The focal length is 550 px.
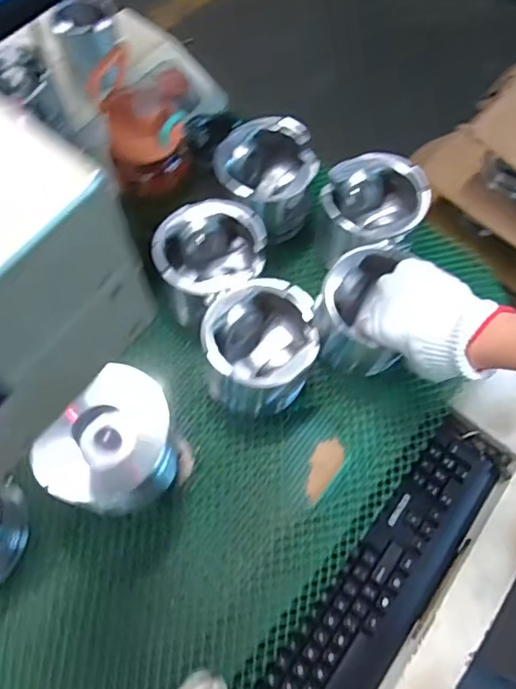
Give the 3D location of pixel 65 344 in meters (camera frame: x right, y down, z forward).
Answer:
(-0.067, 0.000, 0.193)

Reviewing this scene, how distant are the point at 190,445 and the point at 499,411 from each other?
39.7 cm

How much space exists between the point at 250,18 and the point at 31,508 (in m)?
2.073

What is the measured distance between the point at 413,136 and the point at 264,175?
156.3 cm

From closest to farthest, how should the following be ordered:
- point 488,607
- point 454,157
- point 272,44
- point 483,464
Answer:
point 488,607
point 483,464
point 454,157
point 272,44

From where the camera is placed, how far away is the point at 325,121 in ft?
7.046

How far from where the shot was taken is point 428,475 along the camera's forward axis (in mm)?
648

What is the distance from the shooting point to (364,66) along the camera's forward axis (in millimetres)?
2025

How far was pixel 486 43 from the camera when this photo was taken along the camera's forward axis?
1.798 meters

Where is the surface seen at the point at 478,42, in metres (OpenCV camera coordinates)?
(0.727, -0.992, 1.811)

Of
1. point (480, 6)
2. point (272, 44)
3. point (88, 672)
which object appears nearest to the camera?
point (88, 672)

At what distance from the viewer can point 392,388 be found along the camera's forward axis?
2.016 feet

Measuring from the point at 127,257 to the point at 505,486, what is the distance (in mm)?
616

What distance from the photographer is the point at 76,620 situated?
0.515 m

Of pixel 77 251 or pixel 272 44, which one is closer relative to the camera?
pixel 77 251

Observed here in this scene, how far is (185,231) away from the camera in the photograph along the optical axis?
1.937ft

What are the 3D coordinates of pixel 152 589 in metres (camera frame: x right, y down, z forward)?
(-0.100, 0.233, 0.524)

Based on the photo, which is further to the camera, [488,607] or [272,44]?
[272,44]

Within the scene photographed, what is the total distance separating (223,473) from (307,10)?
6.653ft

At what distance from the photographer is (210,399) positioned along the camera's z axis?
23.41 inches

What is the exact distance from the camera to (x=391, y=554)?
0.620 m

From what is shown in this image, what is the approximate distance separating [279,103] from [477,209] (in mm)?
1471
